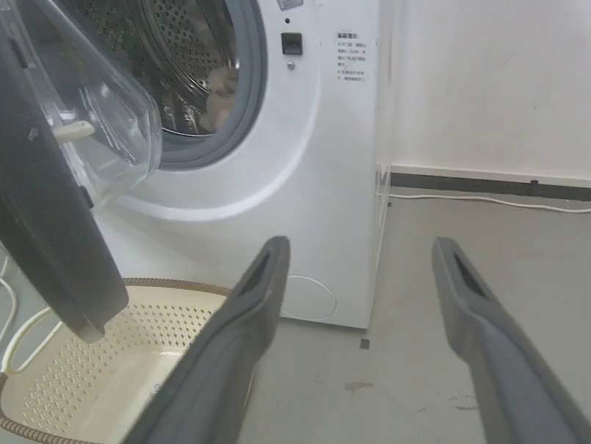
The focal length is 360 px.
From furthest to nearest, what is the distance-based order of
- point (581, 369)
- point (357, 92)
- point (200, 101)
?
point (200, 101) → point (581, 369) → point (357, 92)

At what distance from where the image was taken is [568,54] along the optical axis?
71.1 cm

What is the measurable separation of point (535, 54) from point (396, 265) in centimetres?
57.1

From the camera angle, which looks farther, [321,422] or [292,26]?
[321,422]

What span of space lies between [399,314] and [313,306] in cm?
18.1

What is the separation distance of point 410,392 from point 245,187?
0.408 m

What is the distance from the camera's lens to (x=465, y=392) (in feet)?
1.741

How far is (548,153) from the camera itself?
83.9cm

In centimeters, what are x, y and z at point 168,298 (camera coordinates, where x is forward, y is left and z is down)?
(60.4, 20.0, 12.3)

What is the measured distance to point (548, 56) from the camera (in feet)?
2.390

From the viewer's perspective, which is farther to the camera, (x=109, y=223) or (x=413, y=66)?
(x=413, y=66)

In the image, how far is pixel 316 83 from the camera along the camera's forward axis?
0.407m

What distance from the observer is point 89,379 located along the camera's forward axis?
606mm

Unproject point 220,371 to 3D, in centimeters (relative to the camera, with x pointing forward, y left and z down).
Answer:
(7.0, 1.4, 2.8)

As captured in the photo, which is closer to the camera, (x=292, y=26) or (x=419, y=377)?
(x=292, y=26)

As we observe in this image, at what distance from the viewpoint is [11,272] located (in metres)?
0.895

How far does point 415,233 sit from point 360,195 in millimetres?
459

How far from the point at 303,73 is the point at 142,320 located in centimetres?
48.4

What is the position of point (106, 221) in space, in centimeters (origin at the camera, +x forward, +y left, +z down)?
(62.6, 30.1, 0.0)

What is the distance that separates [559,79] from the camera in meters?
0.744

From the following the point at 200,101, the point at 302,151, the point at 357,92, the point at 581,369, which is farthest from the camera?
the point at 200,101

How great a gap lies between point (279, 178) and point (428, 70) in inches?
22.42

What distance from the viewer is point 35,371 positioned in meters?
0.527
